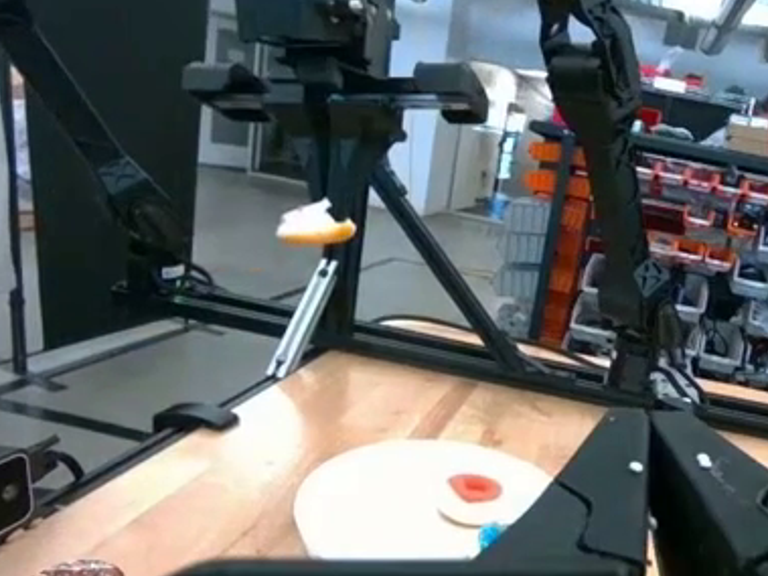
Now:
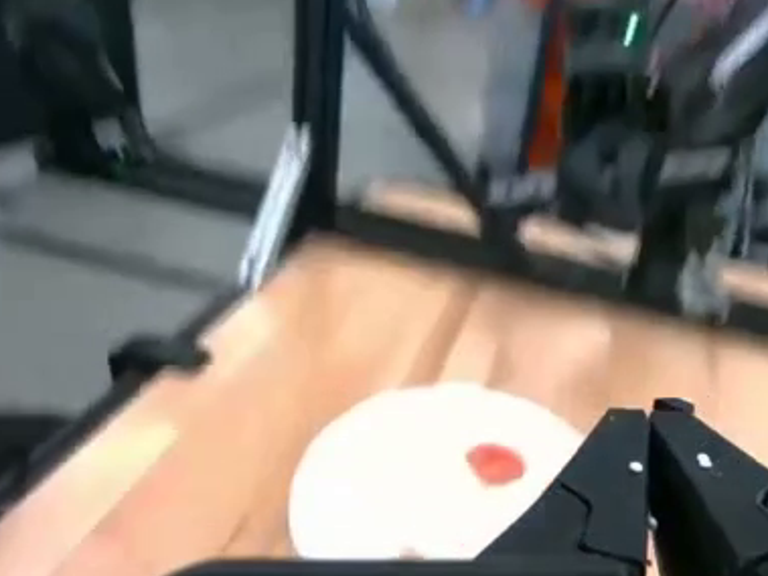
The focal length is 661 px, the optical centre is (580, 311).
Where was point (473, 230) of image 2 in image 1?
[476, 348]
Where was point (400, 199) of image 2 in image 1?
[411, 324]
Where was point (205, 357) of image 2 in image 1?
[233, 421]
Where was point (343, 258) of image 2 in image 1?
[358, 362]
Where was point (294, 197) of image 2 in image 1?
[321, 309]
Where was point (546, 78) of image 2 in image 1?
[554, 264]
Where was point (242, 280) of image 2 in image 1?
[270, 372]
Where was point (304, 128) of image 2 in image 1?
[334, 255]
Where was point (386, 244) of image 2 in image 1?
[396, 353]
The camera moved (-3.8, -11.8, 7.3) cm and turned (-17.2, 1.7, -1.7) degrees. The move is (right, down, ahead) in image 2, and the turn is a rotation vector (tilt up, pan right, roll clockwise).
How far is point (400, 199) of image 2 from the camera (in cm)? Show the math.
In image 1: (411, 324)
Lens distortion: small
With the camera's turn undone = (411, 324) rotated by (17.2, -1.7, 1.7) degrees = (385, 114)
Disparity in y = 114 - 199 = -85 px
Pixels from centre = 114 - 311 = -197 px
Depth = (focal length * move down - pixels from centre * move ahead) / disparity = (661 * (-11.8) - (-197) * 7.3) / (-85) = (-7799.8 - (-1438.1)) / (-85) = -6361.7 / (-85) = 74.8 cm
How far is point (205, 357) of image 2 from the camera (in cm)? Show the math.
In image 1: (233, 421)
Lens distortion: small
With the camera's turn undone = (233, 421) rotated by (17.2, -1.7, 1.7) degrees = (208, 210)
Disparity in y = 210 - 357 = -147 px
Pixels from centre = 210 - 311 = -101 px
Depth = (focal length * move down - pixels from centre * move ahead) / disparity = (661 * (-11.8) - (-101) * 7.3) / (-147) = (-7799.8 - (-737.3)) / (-147) = -7062.5 / (-147) = 48.0 cm
